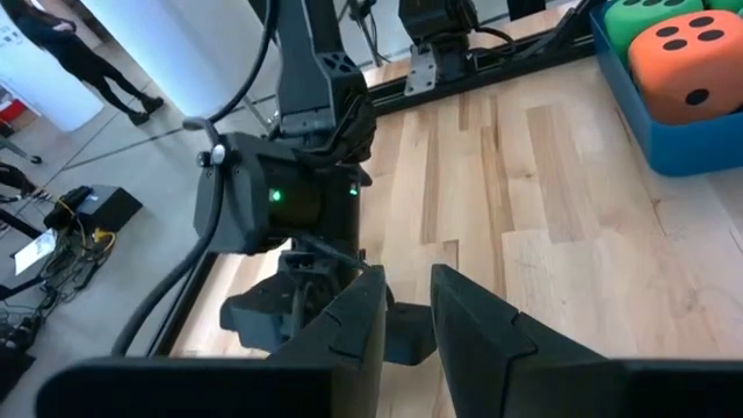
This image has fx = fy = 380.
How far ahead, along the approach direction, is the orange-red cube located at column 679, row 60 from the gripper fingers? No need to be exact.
26cm
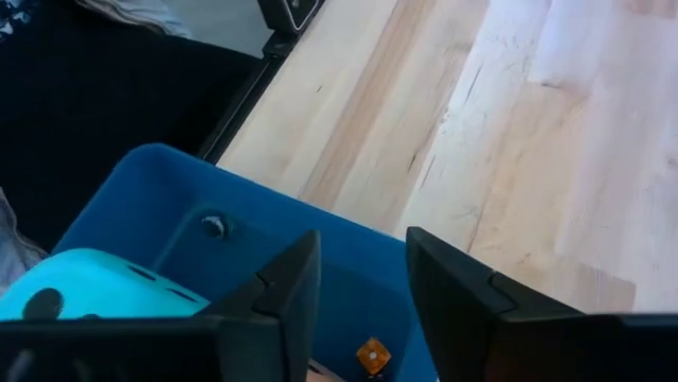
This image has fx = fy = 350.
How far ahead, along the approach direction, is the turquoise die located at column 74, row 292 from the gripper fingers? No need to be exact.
2cm
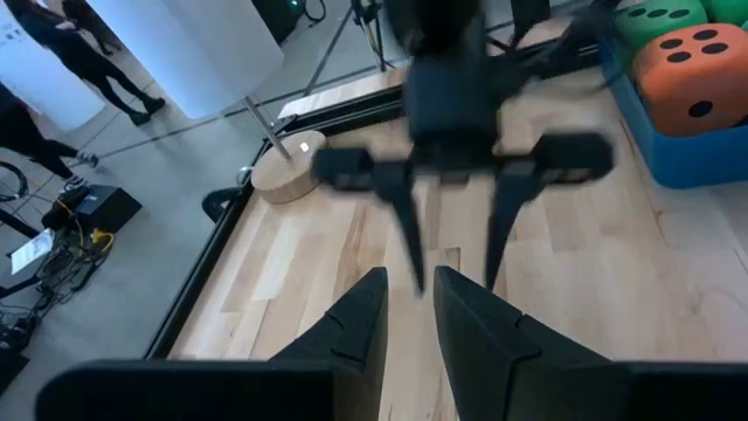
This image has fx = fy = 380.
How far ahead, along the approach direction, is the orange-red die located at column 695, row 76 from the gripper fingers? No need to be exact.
25cm
